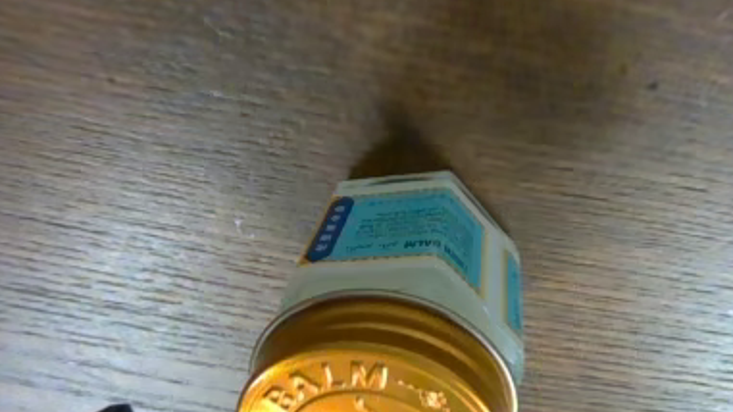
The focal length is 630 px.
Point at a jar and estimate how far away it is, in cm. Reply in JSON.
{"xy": [379, 399], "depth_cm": 8.2}
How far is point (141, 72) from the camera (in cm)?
11.8
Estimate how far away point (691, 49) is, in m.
0.108
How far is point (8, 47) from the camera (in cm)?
11.8
